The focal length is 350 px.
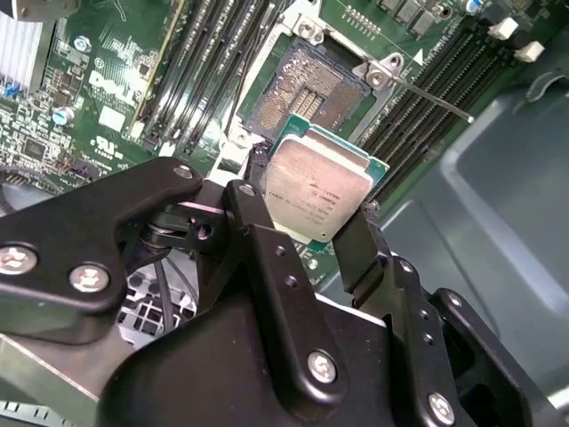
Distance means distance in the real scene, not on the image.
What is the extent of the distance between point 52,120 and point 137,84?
0.06m

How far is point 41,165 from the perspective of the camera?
22.7 centimetres

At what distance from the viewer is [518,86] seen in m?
0.20

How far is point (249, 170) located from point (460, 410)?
0.326 ft

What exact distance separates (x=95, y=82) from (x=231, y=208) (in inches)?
5.86

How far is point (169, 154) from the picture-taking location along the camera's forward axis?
0.670 feet

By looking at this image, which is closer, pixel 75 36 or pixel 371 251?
pixel 371 251

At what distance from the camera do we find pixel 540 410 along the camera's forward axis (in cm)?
8.6

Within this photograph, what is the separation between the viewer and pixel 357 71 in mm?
193

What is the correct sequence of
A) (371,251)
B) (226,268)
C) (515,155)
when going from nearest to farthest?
1. (226,268)
2. (371,251)
3. (515,155)

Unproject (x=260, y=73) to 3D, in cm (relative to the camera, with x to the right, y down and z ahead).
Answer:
(-1.3, -7.6, 19.5)

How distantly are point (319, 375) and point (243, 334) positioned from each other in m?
0.02

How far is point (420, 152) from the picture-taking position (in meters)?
0.22

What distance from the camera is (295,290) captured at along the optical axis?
7.8 cm

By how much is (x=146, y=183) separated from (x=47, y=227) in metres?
0.03

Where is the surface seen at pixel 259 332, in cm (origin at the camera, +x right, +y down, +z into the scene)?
(-0.5, 2.5, 7.2)

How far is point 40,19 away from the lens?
0.14 m

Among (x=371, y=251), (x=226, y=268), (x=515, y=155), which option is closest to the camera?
(x=226, y=268)

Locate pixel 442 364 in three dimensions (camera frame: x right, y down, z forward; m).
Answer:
(0.037, 0.036, 0.081)

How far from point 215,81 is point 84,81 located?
7.5cm

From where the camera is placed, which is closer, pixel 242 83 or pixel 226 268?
pixel 226 268

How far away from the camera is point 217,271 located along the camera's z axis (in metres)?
0.10

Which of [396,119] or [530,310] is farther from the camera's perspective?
[396,119]
